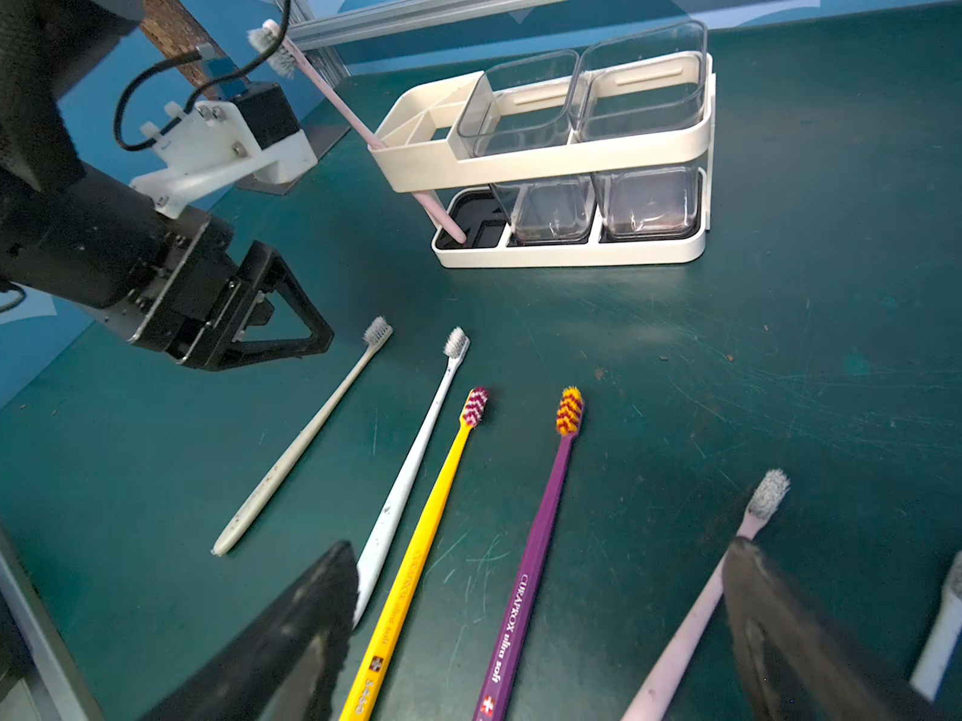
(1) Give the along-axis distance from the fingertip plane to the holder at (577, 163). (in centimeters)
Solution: 21 centimeters
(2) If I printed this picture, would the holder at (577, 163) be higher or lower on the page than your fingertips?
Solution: higher
